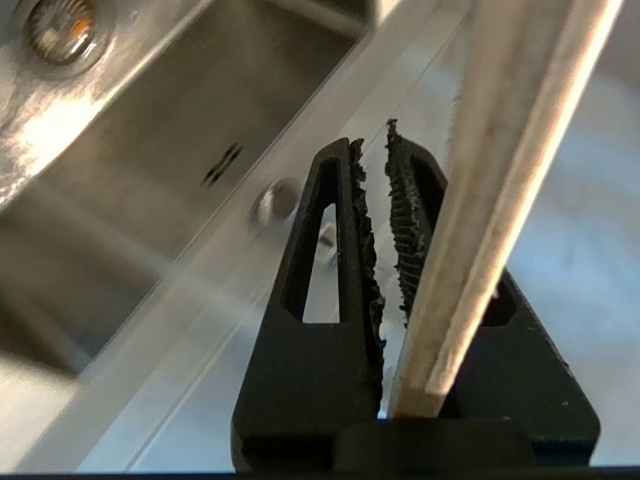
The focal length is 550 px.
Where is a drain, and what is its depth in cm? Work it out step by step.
Pixel: (64, 12)
Edges: (18, 34), (114, 11)
Apparent size = sqrt((114 - 18)^2 + (34 - 11)^2) = 99 px
True size: about 10.6 cm
Distance from the camera = focal length * true size / apparent size = 550 * 10.6 / 99 = 58.9 cm
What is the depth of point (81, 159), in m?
0.610
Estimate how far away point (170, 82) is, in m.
0.654
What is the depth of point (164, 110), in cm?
63.6
